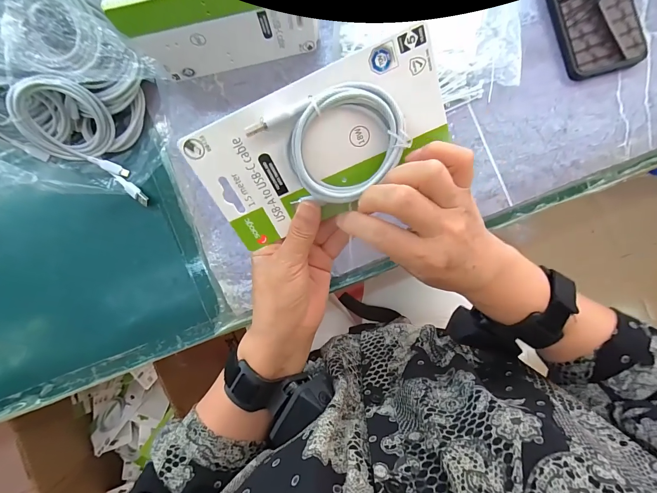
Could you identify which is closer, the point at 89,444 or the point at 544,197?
the point at 544,197

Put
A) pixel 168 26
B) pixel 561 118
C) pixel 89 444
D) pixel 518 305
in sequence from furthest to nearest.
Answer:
pixel 89 444
pixel 561 118
pixel 168 26
pixel 518 305

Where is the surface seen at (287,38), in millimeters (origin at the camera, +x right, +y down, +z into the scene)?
(-43, -222, 346)

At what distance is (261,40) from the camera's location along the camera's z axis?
0.345 meters

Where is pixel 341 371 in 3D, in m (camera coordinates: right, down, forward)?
(0.011, 0.108, 0.282)

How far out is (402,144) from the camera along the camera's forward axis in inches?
8.87

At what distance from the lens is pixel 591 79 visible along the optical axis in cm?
35.6

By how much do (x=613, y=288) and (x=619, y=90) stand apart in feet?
3.593

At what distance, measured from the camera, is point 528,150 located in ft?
1.178

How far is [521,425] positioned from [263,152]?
0.786 ft

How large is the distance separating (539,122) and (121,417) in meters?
0.982

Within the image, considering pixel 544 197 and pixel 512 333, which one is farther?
pixel 544 197

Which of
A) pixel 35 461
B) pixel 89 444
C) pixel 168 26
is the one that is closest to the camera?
pixel 168 26

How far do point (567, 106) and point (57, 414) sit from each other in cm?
106.1

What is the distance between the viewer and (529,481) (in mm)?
167

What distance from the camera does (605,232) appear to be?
117.7 cm

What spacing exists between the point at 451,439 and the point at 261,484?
11.9 cm

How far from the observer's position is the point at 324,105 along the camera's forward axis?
0.211 metres

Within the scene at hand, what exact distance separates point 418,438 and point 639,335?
20.2cm

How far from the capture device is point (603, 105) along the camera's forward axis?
0.357 m

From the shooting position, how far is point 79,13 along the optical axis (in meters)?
0.300

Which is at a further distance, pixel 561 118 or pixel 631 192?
pixel 631 192

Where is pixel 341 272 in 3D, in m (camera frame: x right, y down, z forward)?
(0.014, 0.029, 0.364)
